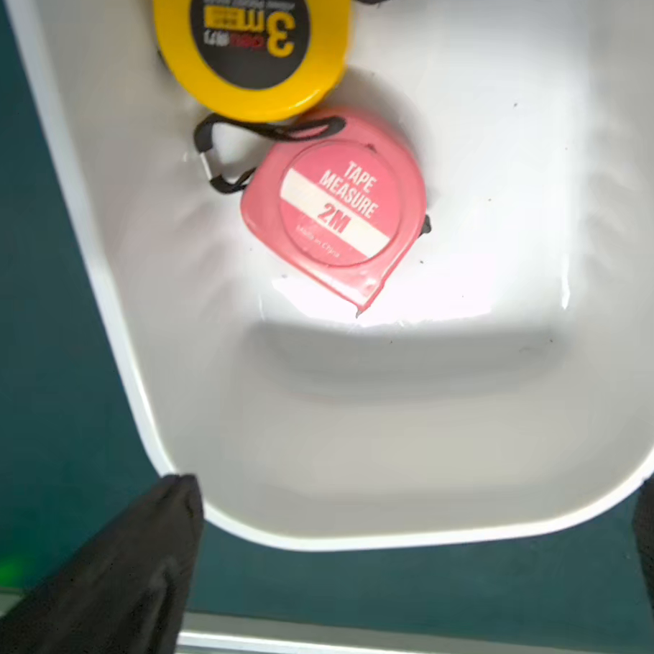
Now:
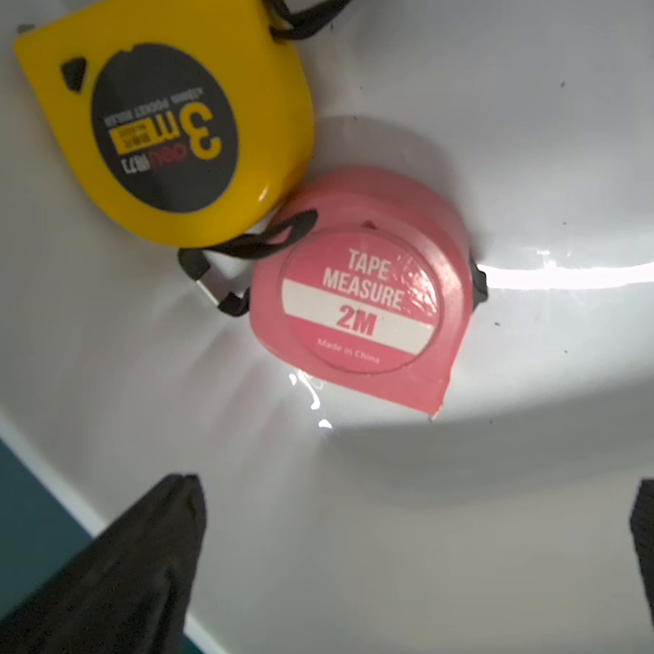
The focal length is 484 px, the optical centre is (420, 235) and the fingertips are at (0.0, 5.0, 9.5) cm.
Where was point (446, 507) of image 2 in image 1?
[338, 403]
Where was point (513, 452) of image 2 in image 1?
[402, 369]
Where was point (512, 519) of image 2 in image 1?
[392, 416]
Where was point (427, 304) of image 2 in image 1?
[391, 220]
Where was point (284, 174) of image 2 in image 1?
[326, 89]
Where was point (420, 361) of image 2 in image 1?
[368, 264]
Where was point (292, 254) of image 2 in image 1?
[305, 151]
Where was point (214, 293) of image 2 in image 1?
[210, 169]
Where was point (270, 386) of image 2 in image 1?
[225, 265]
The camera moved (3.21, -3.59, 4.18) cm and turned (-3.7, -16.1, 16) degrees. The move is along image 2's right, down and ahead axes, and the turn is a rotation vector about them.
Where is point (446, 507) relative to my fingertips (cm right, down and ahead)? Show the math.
Same point in image 1: (338, 403)
Lens distortion: small
Without the rotation = (338, 403) rotated by (3.7, 16.1, -16) degrees = (518, 367)
Parallax in y = 367 - 507 = -140 px
Pixels from centre = 367 - 235 = 132 px
Depth = (focal length * move down - pixels from centre * move ahead) / parallax = (484 * (-3.59) - 132 * 4.18) / (-140) = (-1737.56 - 551.76) / (-140) = -2289.32 / (-140) = 16.4 cm
Right of the camera: about 0.9 cm
Down from the camera: about 8.6 cm
Offset = (right, down, depth) - fingertips = (0.9, 8.6, 16.4) - (0.0, 5.0, 9.5) = (0.9, 3.6, 6.9) cm
Between the fingers? no
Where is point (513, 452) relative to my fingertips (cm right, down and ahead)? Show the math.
Same point in image 1: (402, 369)
Lens distortion: small
Without the rotation = (402, 369) rotated by (3.7, 16.1, -16) degrees = (573, 321)
Parallax in y = 321 - 452 = -131 px
Pixels from centre = 321 - 235 = 86 px
Depth = (focal length * move down - pixels from centre * move ahead) / parallax = (484 * (-3.59) - 86 * 4.18) / (-131) = (-1737.56 - 359.48) / (-131) = -2097.04 / (-131) = 16.0 cm
Right of the camera: about 3.1 cm
Down from the camera: about 6.7 cm
Offset = (right, down, depth) - fingertips = (3.1, 6.7, 16.0) - (0.0, 5.0, 9.5) = (3.1, 1.7, 6.5) cm
Between the fingers? no
